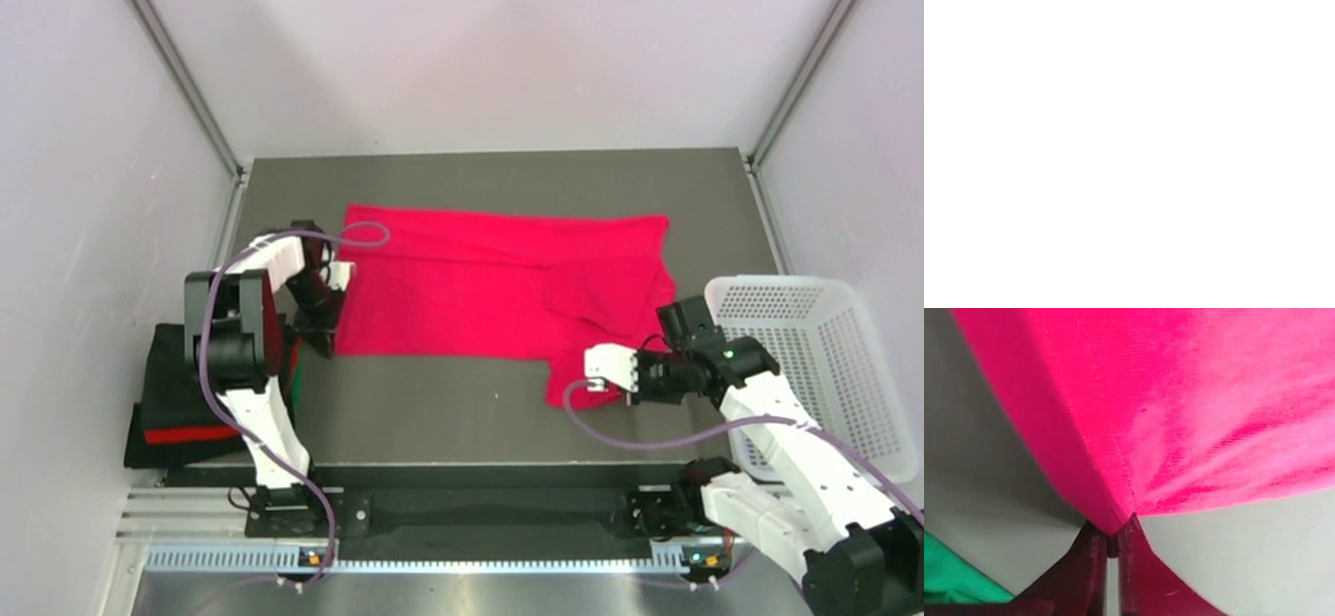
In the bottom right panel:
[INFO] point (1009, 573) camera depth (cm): 17.3
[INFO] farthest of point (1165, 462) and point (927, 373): point (1165, 462)
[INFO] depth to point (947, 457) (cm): 11.3
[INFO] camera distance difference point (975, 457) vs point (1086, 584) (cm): 2.7
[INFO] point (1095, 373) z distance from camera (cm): 9.7
